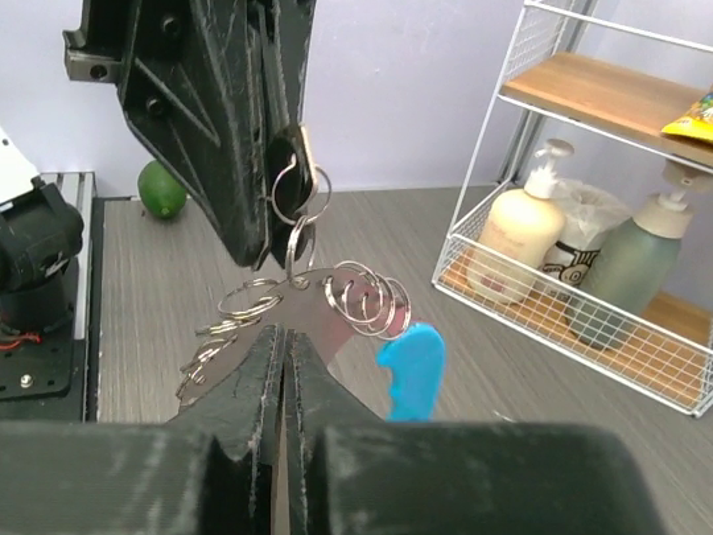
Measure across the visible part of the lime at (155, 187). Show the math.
Real size: about 7.0 cm
Opposite edges: (141, 172), (177, 212)
Size in pixels = sqrt((177 - 141)^2 + (212 - 172)^2) = 54 px
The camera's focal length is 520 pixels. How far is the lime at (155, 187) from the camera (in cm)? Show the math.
Distance = focal length * real size / size in pixels = 520 * 7.0 / 54 = 67.4 cm
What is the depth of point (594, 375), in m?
0.545
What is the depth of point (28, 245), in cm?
41.8
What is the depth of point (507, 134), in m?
0.890
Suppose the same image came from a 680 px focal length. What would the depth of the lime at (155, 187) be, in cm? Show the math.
Distance = focal length * real size / size in pixels = 680 * 7.0 / 54 = 88.1 cm
